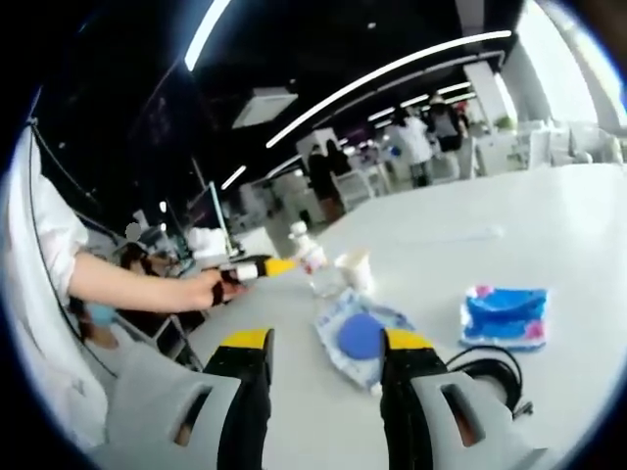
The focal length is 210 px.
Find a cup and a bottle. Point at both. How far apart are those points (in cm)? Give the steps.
Cup: pixel (354, 264), depth ≈ 39.5 cm
Bottle: pixel (323, 274), depth ≈ 46.1 cm
Difference in the image plane ≈ 6.6 cm
Depth difference = 46.1 - 39.5 = 6.6 cm
Distance = √(difference in the image plane² + depth difference²) = √(6.6² + 6.6²) = 9.3 cm
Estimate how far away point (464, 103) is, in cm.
337.4
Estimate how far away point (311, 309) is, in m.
0.440
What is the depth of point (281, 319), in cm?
44.7
